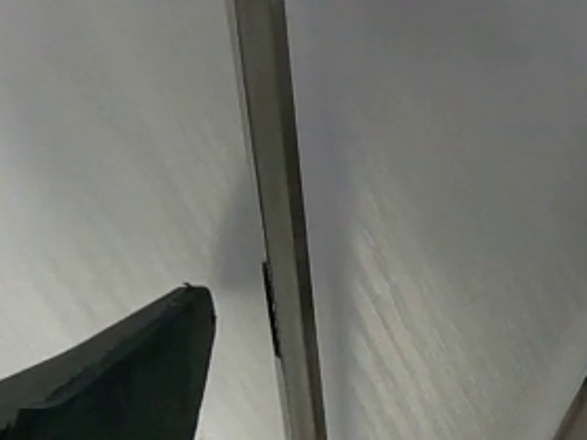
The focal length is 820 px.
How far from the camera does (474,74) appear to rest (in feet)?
0.439

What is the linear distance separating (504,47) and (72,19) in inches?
2.90

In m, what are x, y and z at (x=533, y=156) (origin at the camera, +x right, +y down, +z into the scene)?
(0.041, -0.011, 0.137)

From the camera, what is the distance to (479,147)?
0.138 meters

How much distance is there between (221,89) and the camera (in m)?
0.146

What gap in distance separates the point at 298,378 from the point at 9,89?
0.247 feet

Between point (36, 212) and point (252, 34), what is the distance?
56 mm

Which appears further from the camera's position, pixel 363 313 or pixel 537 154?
pixel 363 313

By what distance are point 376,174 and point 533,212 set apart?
0.029 m

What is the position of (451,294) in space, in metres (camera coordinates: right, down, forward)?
(0.029, 0.014, 0.150)

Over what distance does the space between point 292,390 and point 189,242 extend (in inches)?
1.43

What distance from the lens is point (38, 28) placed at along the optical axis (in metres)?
0.150

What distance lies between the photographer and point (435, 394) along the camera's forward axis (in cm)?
16.0

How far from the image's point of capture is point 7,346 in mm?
179

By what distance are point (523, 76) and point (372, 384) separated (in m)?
0.068

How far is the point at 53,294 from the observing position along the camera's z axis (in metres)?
0.171

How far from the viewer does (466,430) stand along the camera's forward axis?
0.529 feet

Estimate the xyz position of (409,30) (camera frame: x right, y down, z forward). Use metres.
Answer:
(0.019, -0.031, 0.134)

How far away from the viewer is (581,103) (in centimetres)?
13.1

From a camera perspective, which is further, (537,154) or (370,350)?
(370,350)
